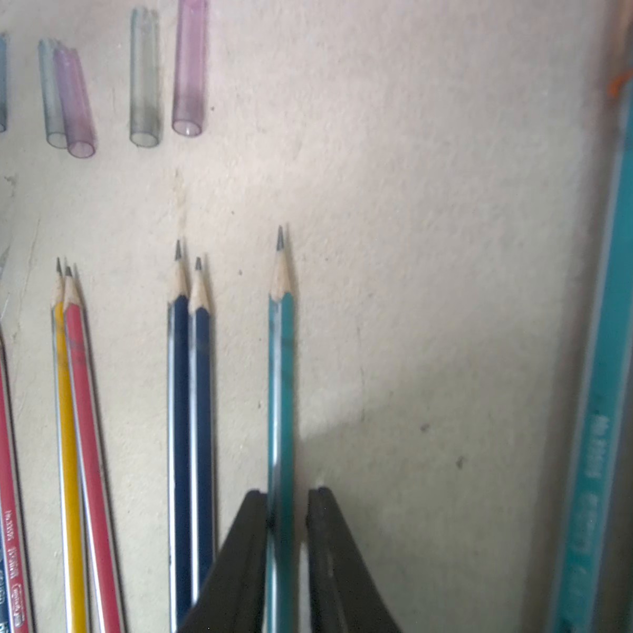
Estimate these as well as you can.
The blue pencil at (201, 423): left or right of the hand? Left, I think.
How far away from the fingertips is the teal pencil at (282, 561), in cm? 1.5 cm in a straight line.
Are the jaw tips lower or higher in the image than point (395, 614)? The jaw tips are higher in the image.
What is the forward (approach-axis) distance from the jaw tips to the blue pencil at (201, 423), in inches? Around 0.9 in forward.
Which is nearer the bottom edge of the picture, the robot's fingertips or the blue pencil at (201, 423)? The robot's fingertips are closer to the bottom edge than the blue pencil at (201, 423).
